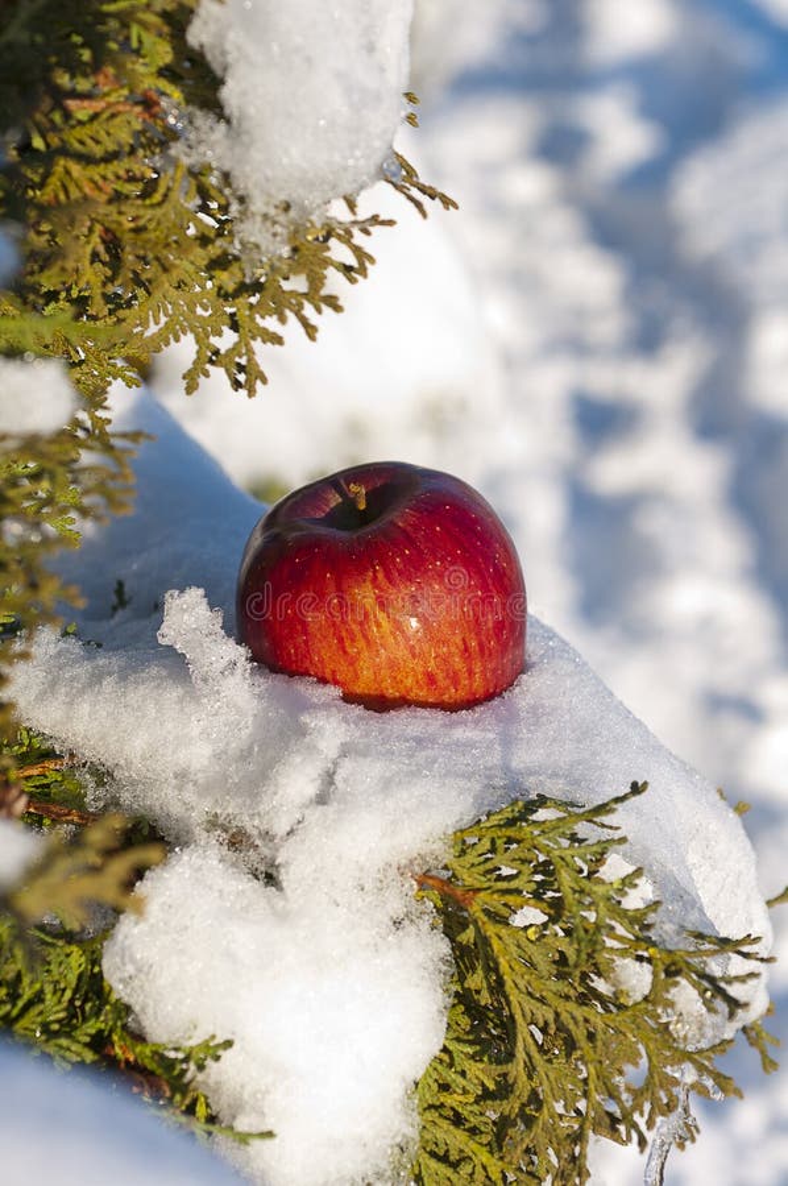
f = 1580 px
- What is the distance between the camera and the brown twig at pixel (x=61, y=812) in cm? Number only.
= 41.1
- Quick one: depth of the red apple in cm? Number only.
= 43.6
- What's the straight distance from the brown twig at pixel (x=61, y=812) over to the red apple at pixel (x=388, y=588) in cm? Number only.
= 10.6
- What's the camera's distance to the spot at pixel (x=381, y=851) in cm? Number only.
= 39.3
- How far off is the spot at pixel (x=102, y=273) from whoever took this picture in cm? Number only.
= 39.3
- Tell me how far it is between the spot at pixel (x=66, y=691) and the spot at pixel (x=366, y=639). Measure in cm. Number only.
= 8.4
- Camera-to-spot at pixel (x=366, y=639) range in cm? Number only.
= 43.6
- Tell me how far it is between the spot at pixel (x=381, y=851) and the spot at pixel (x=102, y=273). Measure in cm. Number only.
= 16.0
